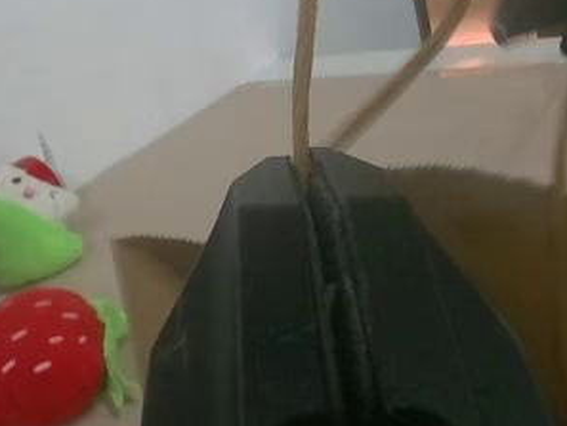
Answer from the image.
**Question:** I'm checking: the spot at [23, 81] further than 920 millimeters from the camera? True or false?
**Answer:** false

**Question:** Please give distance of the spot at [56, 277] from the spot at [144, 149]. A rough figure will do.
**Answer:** 266 millimeters

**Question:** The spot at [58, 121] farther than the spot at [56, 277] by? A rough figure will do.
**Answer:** 156 millimeters

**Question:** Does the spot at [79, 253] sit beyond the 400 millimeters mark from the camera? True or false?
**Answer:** true

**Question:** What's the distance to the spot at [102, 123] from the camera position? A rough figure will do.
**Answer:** 771 millimeters

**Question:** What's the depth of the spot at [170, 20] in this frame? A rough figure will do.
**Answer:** 843 millimeters

